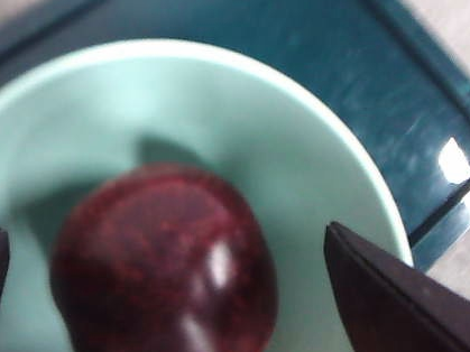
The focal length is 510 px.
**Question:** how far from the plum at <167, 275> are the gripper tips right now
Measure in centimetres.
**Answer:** about 1 centimetre

